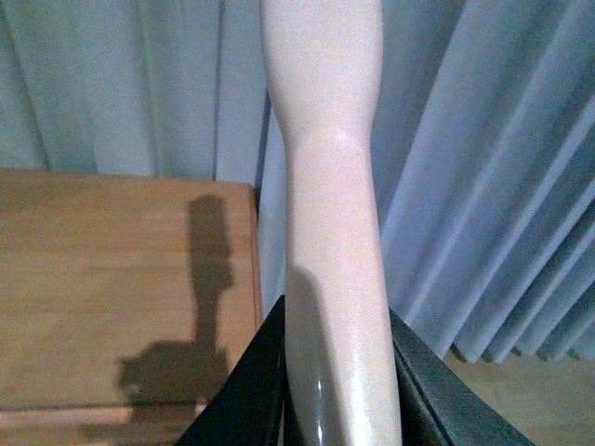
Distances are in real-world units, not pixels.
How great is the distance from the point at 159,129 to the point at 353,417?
64.0 centimetres

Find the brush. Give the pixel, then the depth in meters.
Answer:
(330, 203), 0.084 meters

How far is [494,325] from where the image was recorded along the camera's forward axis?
3.240ft

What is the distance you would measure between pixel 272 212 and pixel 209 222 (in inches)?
6.79

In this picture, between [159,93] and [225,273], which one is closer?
[225,273]

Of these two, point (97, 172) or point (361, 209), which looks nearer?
point (361, 209)

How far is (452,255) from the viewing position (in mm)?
857

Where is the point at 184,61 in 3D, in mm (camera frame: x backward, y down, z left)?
(-561, -253, 172)

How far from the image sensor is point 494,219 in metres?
0.786

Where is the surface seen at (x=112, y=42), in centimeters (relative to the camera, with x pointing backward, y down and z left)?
(-52.5, -26.5, 26.4)

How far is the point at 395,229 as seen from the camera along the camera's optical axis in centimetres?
73.2

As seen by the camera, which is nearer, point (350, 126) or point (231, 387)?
point (231, 387)

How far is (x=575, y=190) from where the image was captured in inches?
29.29

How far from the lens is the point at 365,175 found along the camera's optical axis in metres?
0.091

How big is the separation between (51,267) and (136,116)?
10.83 inches

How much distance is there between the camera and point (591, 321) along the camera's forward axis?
1045mm

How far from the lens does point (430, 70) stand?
558 millimetres
